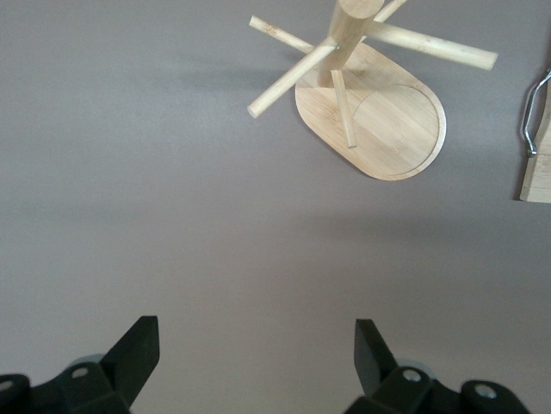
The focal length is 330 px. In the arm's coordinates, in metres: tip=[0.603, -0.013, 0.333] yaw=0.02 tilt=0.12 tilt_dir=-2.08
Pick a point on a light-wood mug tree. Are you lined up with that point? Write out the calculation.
Light-wood mug tree: pixel (380, 116)
Where the gripper would land: (285, 208)
Offset right in the picture ≈ 0.130 m
Offset up in the picture ≈ 0.128 m
Picture right, in the arm's axes = (cos(yaw), sin(yaw)) = (cos(0.02), sin(0.02)) = (1.000, 0.020)
Picture up, in the arm's axes = (-sin(yaw), cos(yaw)) = (-0.020, 1.000)
Move = offset right * picture right + offset up * picture up = 0.130 * (1.000, 0.020) + 0.128 * (-0.020, 1.000) = (0.127, 0.131) m
Goal = tip + move = (0.603, -0.013) + (0.127, 0.131) = (0.730, 0.118) m
Distance to move = sqrt(0.127^2 + 0.131^2) = 0.182 m
Lined up (within 0.02 m)? 0.182 >= 0.02, so no
